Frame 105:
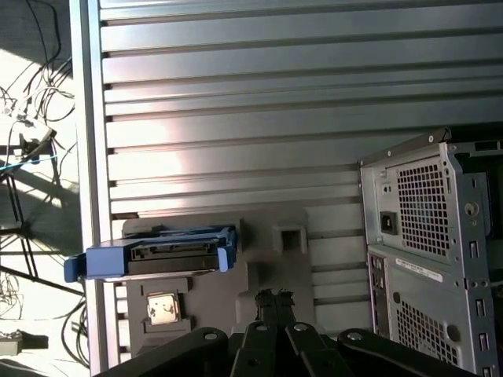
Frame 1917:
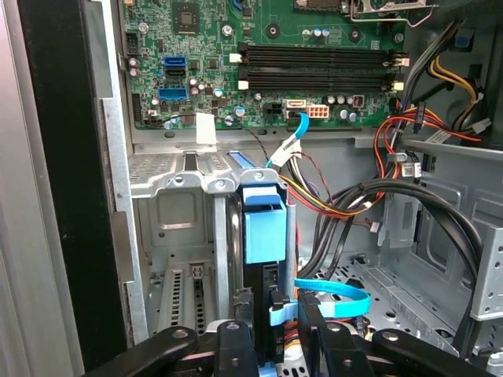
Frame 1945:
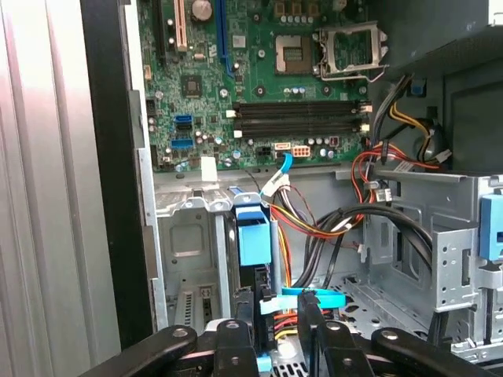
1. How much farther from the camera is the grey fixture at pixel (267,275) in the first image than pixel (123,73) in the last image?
20.1cm
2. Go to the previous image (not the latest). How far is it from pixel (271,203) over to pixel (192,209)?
17.5cm
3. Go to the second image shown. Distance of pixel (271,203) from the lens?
14.7cm
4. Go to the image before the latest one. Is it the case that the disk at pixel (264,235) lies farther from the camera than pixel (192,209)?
no
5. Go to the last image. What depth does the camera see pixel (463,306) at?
23.6cm
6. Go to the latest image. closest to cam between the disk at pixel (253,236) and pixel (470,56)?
the disk at pixel (253,236)
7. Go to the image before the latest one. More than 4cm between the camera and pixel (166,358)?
yes
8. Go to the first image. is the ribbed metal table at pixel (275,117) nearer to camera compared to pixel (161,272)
no
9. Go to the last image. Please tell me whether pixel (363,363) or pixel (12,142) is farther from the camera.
pixel (12,142)
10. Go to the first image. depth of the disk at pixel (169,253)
21.8cm
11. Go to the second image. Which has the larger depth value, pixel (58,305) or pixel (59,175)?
pixel (58,305)
